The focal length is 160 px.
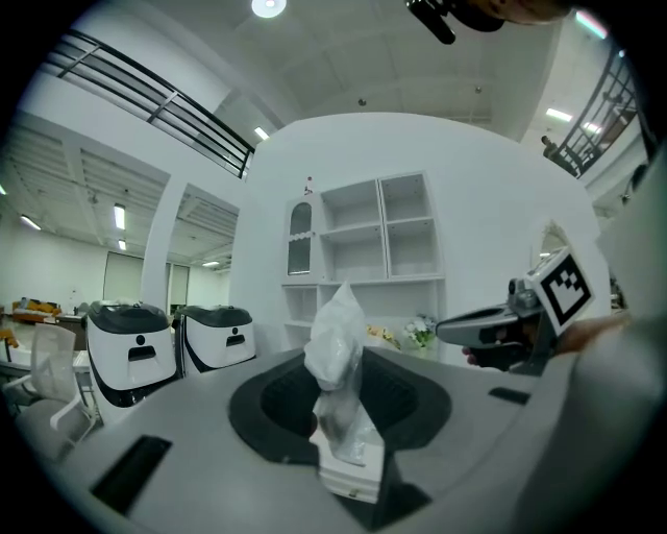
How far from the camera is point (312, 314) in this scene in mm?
1181

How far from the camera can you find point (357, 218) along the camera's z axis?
3.840 ft

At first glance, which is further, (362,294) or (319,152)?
(319,152)

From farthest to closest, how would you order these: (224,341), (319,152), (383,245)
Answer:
1. (319,152)
2. (224,341)
3. (383,245)

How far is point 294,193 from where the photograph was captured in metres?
1.498

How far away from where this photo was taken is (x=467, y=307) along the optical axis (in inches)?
31.39

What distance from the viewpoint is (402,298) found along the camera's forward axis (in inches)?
38.12

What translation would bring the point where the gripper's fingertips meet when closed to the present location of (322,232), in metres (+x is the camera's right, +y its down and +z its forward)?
(-0.097, -0.282, 0.898)

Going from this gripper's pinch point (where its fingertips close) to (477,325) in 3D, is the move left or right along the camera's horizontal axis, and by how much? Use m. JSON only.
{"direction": "right", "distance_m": 0.157}

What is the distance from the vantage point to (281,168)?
1682 mm

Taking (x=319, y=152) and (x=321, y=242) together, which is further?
(x=319, y=152)

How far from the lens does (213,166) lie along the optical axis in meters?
1.502

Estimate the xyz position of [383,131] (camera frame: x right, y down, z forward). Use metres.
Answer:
(0.460, -1.329, 1.228)

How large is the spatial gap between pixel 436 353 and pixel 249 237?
6.743ft

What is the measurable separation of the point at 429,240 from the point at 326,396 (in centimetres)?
105.5

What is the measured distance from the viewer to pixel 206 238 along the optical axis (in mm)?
3050

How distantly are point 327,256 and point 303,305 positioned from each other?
17.73 inches

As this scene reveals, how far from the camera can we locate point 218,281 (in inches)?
196.21

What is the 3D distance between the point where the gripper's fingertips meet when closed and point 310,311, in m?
1.141

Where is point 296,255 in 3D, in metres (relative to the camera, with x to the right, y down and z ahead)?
(-0.269, -0.082, 1.043)

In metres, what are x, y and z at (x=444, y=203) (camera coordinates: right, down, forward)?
(0.768, -0.449, 0.942)

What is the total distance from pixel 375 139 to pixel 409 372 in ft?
5.820

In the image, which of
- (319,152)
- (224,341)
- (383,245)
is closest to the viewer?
(383,245)

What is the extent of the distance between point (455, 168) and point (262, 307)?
6.834 feet

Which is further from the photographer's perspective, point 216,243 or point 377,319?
point 216,243

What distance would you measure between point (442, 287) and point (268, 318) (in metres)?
1.409

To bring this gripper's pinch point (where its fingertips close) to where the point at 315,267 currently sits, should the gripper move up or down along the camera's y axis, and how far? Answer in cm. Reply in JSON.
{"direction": "up", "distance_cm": 5.0}
